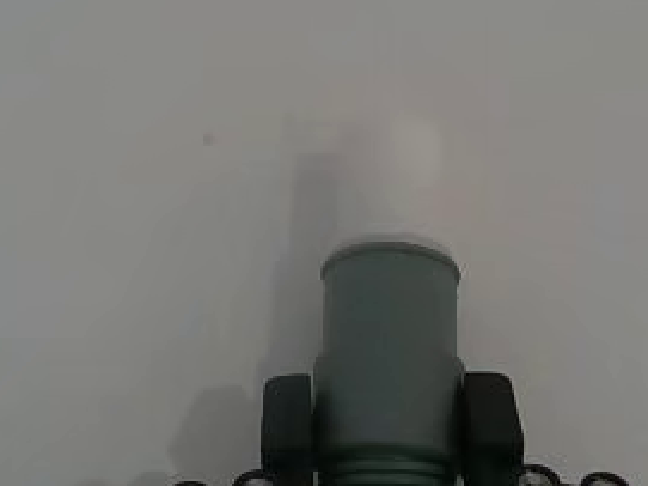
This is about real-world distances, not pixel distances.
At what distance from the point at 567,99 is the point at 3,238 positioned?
138 millimetres

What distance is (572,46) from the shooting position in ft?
0.788

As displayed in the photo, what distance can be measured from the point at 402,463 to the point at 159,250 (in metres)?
0.088

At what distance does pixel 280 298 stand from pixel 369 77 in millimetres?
61

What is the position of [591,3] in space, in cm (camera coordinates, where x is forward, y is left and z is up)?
(24.7, -7.0, 6.2)

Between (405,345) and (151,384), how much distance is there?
68mm

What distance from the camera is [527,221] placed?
0.216 m

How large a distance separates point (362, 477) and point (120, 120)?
0.379ft

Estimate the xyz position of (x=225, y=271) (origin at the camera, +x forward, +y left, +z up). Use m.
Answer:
(0.214, 0.022, -0.007)

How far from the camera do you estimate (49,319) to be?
207 millimetres

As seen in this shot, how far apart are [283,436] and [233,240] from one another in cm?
7.4

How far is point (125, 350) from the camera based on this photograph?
0.205 meters

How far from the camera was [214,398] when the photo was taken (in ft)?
0.664

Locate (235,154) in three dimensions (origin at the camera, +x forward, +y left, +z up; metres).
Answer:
(0.225, 0.021, 0.021)

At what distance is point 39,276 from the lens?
211mm

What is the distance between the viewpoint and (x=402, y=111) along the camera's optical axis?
23.0 cm

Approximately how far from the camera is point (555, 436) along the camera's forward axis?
0.194 m

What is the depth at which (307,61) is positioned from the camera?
23.6cm
